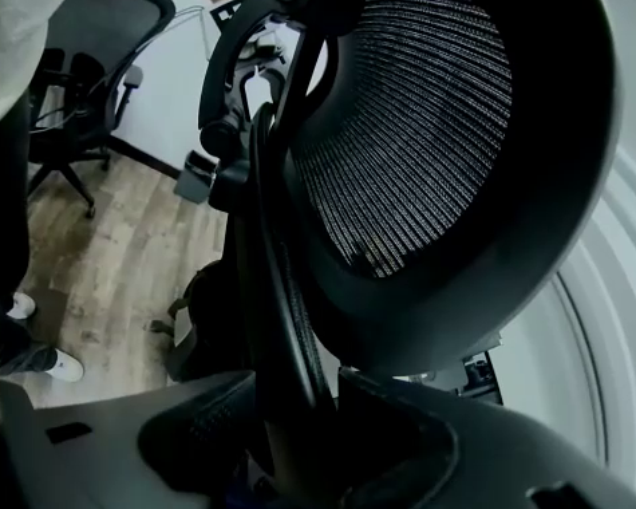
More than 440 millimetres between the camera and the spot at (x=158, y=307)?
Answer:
yes
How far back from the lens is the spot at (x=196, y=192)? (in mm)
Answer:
1240 millimetres
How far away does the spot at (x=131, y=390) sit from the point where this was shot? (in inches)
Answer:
20.6 inches
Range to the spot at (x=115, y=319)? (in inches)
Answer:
24.1 inches
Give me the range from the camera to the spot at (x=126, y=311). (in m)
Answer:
0.667 metres
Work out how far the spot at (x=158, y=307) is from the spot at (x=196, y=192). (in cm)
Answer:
82.5 centimetres
